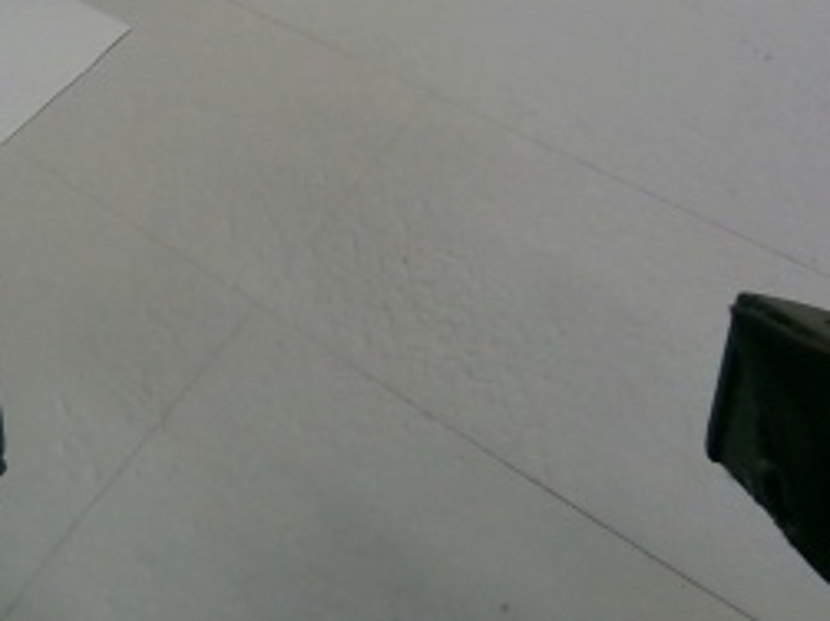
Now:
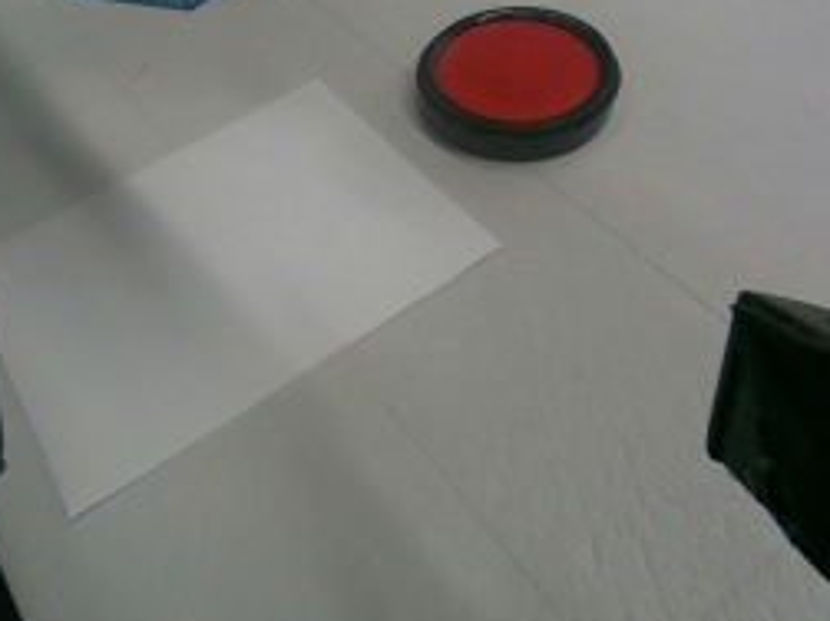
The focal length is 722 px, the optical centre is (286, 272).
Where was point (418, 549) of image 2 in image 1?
[93, 264]
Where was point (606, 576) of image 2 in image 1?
[240, 234]
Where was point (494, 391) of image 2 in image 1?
[138, 135]
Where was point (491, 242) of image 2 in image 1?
[121, 27]
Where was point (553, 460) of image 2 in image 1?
[191, 170]
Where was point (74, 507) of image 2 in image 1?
out of view
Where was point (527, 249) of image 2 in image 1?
[153, 25]
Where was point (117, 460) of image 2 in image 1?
out of view
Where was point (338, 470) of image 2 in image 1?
[18, 230]
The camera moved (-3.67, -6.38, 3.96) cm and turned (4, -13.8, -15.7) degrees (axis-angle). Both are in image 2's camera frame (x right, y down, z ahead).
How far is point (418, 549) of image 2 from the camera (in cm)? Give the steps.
Match in image 1: (93, 264)
Lens distortion: small
Without the rotation = (93, 264) rotated by (-4, 13.8, 15.7) degrees = (272, 287)
Shift in y = 287 − 549 = -262 px
Pixels from centre = 287 − 272 = 15 px
Depth = (focal length × move down − pixels from centre × move ahead) / shift = (722 × (-6.38) − 15 × 3.96) / (-262) = (-4606.36 − 59.4) / (-262) = -4665.76 / (-262) = 17.8 cm
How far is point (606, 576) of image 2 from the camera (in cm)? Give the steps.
Match in image 1: (240, 234)
Lens distortion: small
Without the rotation = (240, 234) rotated by (-4, 13.8, 15.7) degrees = (418, 297)
Shift in y = 297 − 576 = -279 px
Pixels from centre = 297 − 272 = 25 px
Depth = (focal length × move down − pixels from centre × move ahead) / shift = (722 × (-6.38) − 25 × 3.96) / (-279) = (-4606.36 − 99) / (-279) = -4705.36 / (-279) = 16.9 cm
